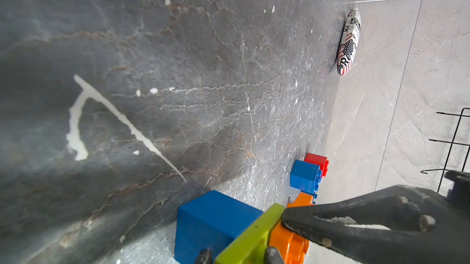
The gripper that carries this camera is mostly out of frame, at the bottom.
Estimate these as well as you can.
<question>Tell me the along-axis distance from the gripper's tips to the blue brick at pixel (213, 219). I need it in centimetres.</question>
<answer>1.9</answer>
<question>Say the move that gets the fingers lined up with the blue brick at pixel (213, 219). I need it in centimetres.</question>
<answer>1.2 to the left and 0.5 up</answer>
